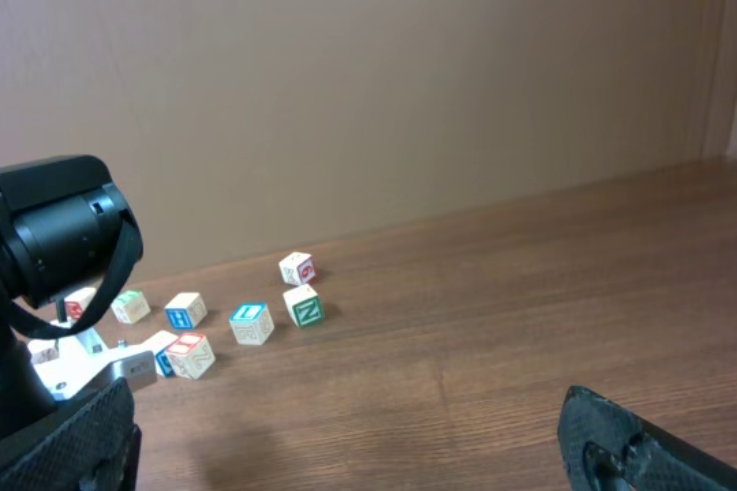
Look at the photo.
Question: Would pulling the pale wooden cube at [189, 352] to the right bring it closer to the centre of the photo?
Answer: Yes.

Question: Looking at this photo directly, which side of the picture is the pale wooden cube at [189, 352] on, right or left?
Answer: Left.

